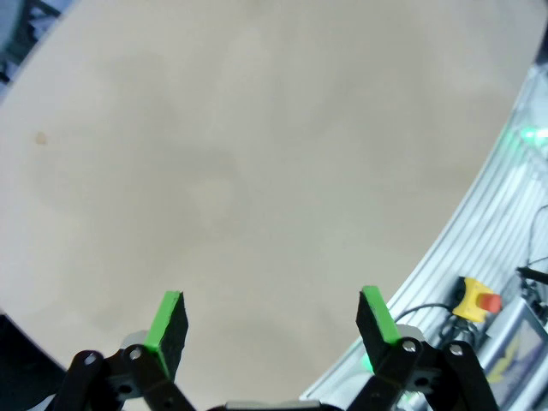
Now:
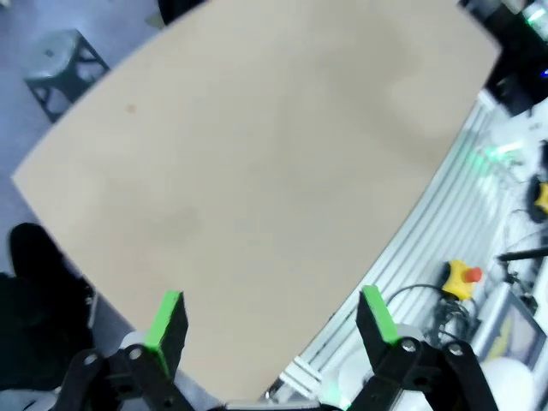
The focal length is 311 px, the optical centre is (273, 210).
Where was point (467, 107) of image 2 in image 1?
[514, 91]
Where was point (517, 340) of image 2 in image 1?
[523, 350]
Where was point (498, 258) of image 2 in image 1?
[517, 269]
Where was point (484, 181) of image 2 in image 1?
[516, 171]
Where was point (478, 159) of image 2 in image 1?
[513, 144]
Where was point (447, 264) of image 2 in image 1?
[461, 280]
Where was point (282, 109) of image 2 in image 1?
[249, 115]
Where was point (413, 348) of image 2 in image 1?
on the gripper
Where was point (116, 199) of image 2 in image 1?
[47, 266]
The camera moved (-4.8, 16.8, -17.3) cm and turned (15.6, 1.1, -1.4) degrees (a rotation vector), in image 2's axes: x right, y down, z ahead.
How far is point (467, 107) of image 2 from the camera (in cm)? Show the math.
Same point in image 1: (514, 91)
Lens distortion: too large to triangulate
Estimated depth ≈ 62.5 cm
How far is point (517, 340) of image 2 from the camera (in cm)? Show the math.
Same point in image 1: (523, 350)
Lens distortion: too large to triangulate
Estimated depth ≈ 62.7 cm
